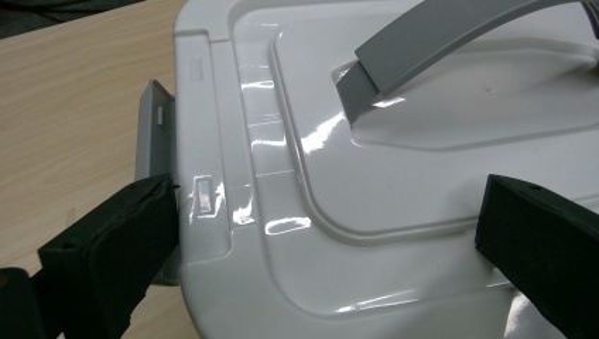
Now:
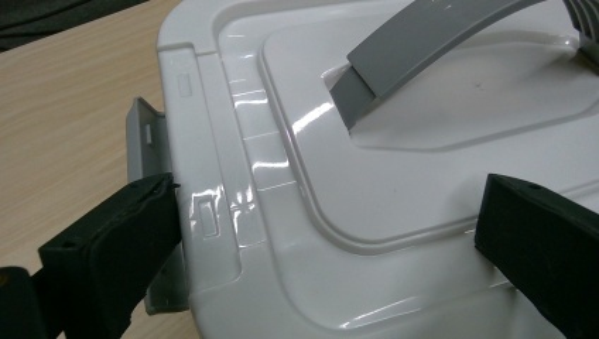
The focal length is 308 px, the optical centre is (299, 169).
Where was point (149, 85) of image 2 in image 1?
hidden
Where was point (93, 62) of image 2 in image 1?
[171, 30]
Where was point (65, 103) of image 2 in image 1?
[144, 63]
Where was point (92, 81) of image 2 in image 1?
[168, 46]
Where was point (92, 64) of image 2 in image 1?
[169, 31]
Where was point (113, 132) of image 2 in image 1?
hidden
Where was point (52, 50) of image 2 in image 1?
[136, 16]
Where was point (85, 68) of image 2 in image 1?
[163, 34]
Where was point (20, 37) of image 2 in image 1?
[82, 12]
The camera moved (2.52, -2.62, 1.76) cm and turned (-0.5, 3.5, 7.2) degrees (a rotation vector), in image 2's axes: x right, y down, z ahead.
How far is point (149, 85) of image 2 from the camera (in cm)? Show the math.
Match in image 1: hidden, so can't triangulate
Depth ≈ 28.0 cm
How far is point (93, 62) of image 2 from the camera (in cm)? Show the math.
Match in image 1: (171, 30)
Lens distortion: small
Without the rotation = (171, 30) rotated by (0.5, -3.5, -7.2) degrees = (130, 42)
Parallax in x = 130 - 93 = 37 px
Pixels from centre = 130 - 299 = -169 px
Depth = (focal length · move right - pixels from centre · move ahead) / parallax = (308 · 2.52 - (-169) · 1.76) / 37 = (776.16 - (-297.44)) / 37 = 1073.6 / 37 = 29.0 cm
